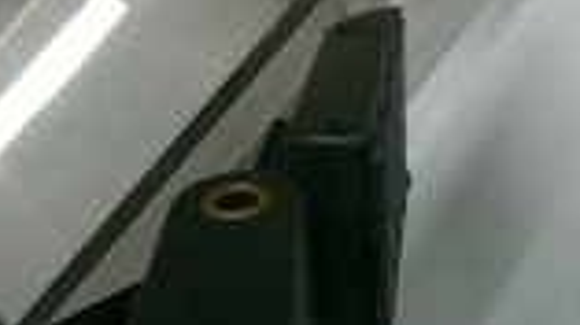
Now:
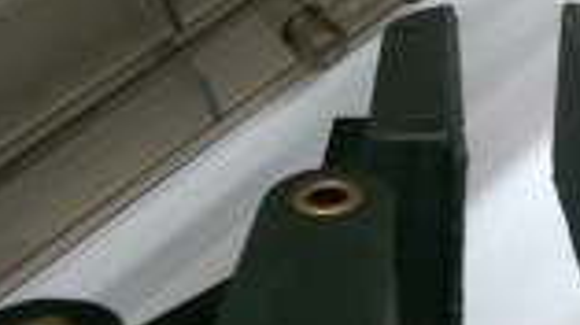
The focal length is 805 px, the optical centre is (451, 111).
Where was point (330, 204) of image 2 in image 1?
on the gripper
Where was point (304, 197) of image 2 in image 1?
on the gripper
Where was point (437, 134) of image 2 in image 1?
on the gripper
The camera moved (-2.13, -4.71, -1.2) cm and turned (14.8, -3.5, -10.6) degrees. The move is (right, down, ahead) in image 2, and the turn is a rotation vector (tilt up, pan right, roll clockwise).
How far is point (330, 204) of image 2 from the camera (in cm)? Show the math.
Match in image 1: it moves with the camera, so can't triangulate
Depth by eye ≈ 7.2 cm
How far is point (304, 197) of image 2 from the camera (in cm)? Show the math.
Match in image 1: it moves with the camera, so can't triangulate
Depth by eye ≈ 7.2 cm
